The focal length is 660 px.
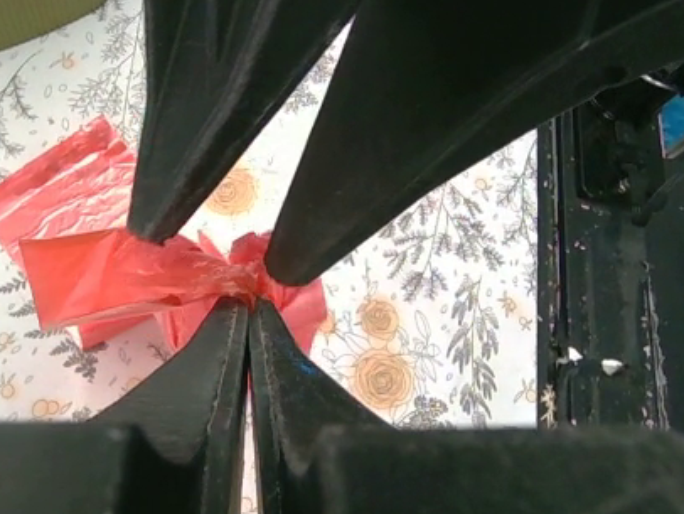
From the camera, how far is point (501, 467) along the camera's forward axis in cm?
3.4

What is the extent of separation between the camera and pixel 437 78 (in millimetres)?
129

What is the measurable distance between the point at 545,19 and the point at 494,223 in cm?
40.9

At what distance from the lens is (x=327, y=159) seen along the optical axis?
0.150 m

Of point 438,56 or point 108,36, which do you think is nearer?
point 438,56

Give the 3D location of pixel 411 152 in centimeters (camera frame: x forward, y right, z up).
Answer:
(13.1, 1.3, 2.0)

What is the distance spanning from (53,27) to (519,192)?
386mm

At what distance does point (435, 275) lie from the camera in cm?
49.0

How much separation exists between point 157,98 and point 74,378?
0.331 meters

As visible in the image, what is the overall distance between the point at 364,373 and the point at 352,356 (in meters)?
0.014

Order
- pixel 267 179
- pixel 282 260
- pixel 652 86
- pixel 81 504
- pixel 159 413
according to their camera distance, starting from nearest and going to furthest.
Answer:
pixel 81 504 < pixel 159 413 < pixel 282 260 < pixel 267 179 < pixel 652 86

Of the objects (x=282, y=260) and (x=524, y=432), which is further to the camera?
(x=282, y=260)

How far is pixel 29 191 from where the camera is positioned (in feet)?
1.445

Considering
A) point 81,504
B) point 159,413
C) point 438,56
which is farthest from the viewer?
point 438,56

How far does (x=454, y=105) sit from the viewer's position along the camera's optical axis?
12.5 centimetres

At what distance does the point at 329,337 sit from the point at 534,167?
220 millimetres

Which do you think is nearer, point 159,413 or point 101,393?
point 159,413

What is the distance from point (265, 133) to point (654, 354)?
32.5 centimetres

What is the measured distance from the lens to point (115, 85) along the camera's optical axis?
1.593 ft

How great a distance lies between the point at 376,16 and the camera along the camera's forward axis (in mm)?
143

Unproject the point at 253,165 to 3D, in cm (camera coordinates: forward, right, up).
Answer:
(48.7, -6.6, 6.8)

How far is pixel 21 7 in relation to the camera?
446 mm

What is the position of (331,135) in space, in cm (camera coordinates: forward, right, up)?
(15.0, -0.3, 2.7)
